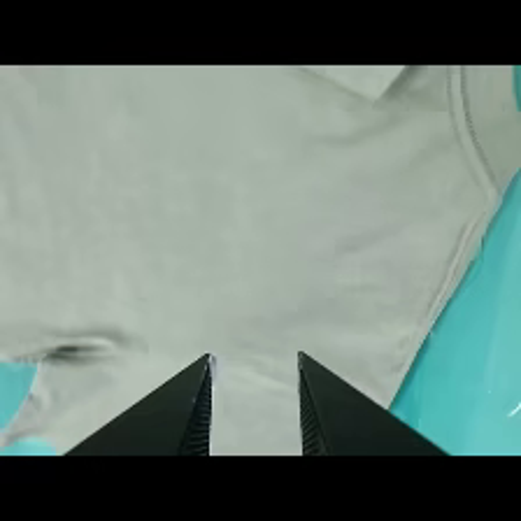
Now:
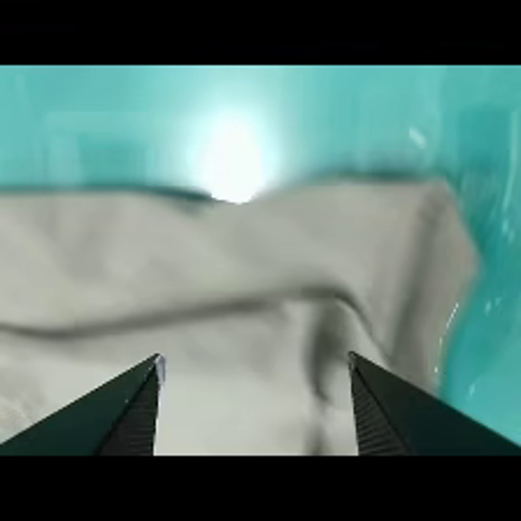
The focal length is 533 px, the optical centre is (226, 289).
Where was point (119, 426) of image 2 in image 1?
on the gripper
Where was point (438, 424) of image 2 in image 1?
on the gripper
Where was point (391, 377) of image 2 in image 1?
on the gripper
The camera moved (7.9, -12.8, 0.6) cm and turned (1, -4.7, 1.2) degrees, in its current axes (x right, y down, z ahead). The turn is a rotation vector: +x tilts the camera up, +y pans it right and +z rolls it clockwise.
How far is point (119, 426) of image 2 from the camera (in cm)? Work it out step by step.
Match in image 1: it moves with the camera, so can't triangulate
Depth by eye: about 12.7 cm
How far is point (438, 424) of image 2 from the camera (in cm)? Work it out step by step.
Match in image 1: it moves with the camera, so can't triangulate
Depth by eye: about 12.0 cm
